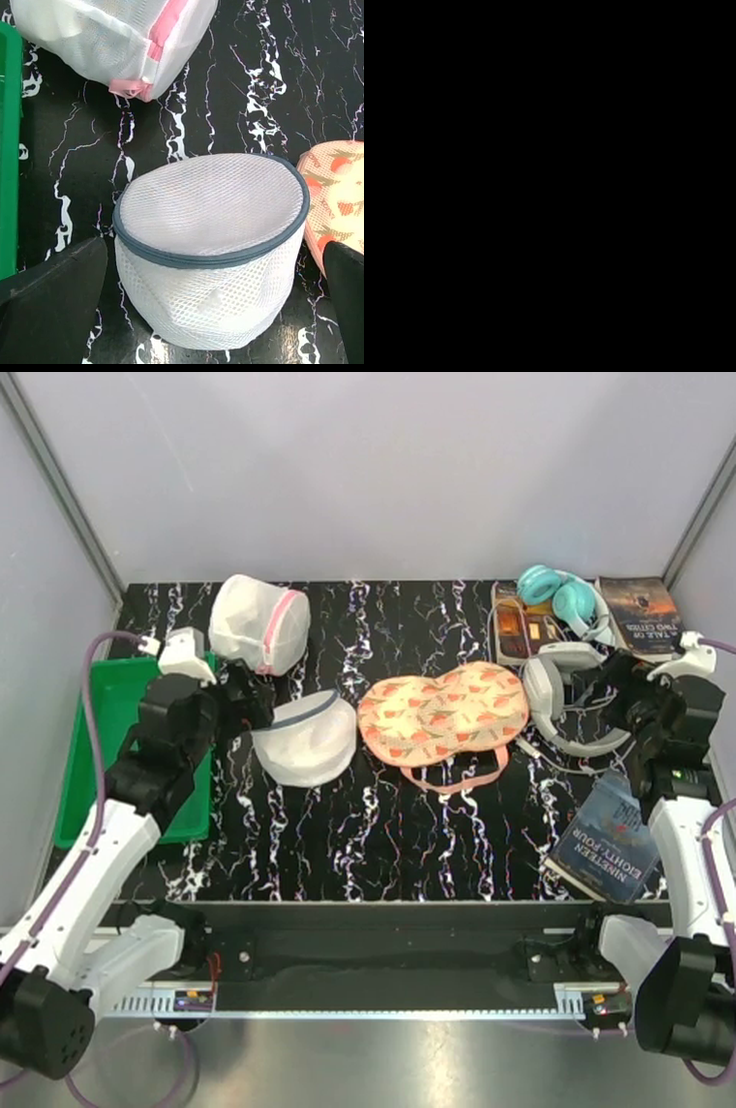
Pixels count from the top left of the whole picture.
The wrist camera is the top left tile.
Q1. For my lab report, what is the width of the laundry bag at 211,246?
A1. Just about 0.147m.

